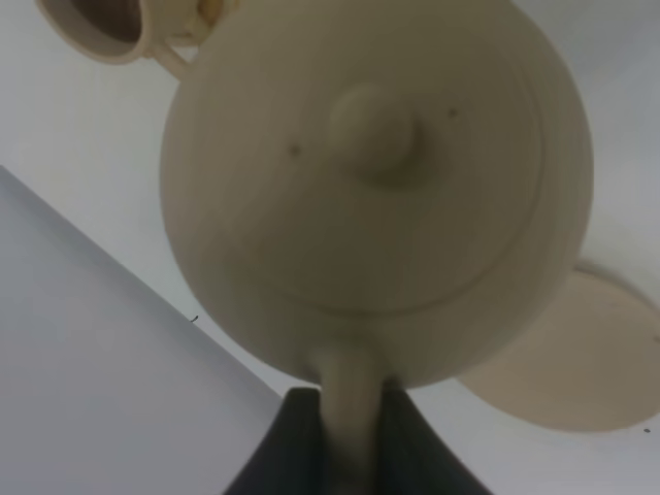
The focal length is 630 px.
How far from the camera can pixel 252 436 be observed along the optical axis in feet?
1.311

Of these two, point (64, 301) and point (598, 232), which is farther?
point (64, 301)

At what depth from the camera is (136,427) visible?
1.254 ft

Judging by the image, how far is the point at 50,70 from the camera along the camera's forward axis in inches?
12.17

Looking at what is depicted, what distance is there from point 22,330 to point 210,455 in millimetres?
135

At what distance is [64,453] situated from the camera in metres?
0.372

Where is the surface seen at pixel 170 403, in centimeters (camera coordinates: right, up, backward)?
(-9.7, -9.7, -38.7)

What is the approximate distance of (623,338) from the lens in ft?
0.853

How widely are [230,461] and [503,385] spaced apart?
0.188m

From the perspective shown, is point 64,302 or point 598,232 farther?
point 64,302

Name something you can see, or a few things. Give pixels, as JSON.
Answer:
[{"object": "brown teapot", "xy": [377, 186]}]

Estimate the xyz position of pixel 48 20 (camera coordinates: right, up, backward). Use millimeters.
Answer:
(-93, 75, -210)

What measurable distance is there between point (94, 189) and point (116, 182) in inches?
0.72

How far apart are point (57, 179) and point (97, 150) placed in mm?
43

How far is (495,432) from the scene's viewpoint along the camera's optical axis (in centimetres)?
32.7

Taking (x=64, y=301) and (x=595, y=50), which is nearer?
(x=595, y=50)

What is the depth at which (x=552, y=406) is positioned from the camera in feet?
0.965

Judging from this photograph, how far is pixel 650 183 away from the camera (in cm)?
24.0
